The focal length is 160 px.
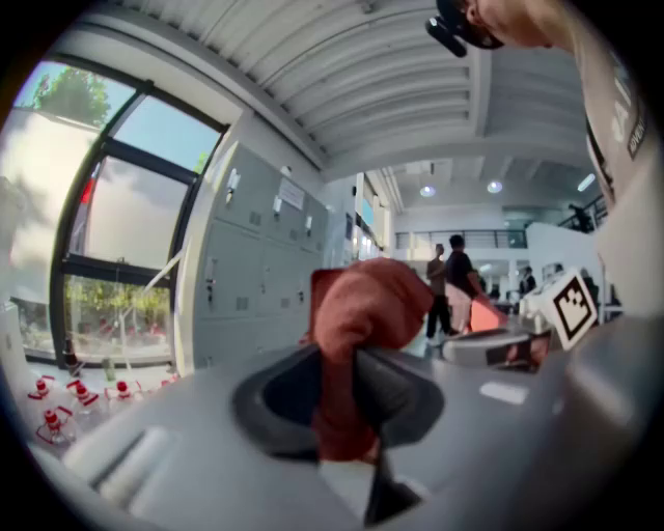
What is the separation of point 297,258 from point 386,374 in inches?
40.48

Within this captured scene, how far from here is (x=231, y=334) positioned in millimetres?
648

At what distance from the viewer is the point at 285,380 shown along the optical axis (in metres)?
0.061

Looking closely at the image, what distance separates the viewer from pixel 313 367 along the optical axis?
8.4 cm

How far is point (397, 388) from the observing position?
5.6 cm

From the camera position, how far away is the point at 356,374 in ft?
0.298

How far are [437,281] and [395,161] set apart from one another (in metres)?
1.871

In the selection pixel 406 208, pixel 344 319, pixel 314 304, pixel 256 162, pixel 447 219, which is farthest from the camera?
pixel 406 208

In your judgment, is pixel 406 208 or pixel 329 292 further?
pixel 406 208

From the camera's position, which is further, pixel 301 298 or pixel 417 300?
pixel 301 298

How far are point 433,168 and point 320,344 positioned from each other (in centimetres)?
614.2

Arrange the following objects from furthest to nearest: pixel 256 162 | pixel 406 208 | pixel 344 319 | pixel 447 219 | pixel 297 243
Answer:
pixel 406 208
pixel 447 219
pixel 297 243
pixel 256 162
pixel 344 319

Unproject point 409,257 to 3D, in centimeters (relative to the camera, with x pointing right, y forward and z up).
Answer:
(339.2, 659.2, 37.5)

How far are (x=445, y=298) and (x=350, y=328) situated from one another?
2.747 m

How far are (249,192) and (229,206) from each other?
0.144 metres

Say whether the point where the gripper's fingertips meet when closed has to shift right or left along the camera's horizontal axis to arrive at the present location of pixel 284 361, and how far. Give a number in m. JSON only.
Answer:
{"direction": "left", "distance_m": 0.032}

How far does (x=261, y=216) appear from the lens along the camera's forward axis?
80.1 cm

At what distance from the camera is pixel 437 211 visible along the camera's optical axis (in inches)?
235.29

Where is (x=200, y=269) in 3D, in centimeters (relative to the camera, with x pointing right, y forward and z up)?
(-55.1, 53.7, -1.3)

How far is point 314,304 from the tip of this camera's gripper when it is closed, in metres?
0.034

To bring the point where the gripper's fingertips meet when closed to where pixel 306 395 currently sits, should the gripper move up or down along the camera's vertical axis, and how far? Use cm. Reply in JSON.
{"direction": "down", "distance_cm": 2.2}

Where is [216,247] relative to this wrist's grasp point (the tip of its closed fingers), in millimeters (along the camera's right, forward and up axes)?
(-525, 487, 137)

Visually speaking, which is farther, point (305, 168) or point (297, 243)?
point (305, 168)

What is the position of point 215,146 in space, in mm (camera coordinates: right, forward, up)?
(-958, 902, 971)

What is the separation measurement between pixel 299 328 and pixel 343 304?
1085 mm

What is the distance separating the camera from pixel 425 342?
236.1cm

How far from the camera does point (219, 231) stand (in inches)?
23.81
